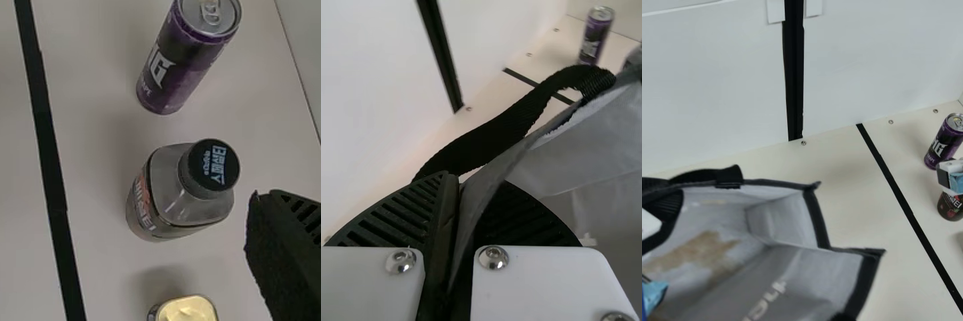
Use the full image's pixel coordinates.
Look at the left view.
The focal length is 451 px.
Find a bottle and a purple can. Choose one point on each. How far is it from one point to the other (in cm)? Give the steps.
Bottle: pixel (183, 188), depth ≈ 32.2 cm
Purple can: pixel (188, 44), depth ≈ 36.4 cm
Difference in the image plane ≈ 11.7 cm
Depth difference = 36.4 - 32.2 = 4.2 cm
Straight-line distance = √(difference in the image plane² + depth difference²) = √(11.7² + 4.2²) = 12.4 cm
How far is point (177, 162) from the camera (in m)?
0.332
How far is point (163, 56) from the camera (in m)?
0.399
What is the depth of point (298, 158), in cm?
51.1
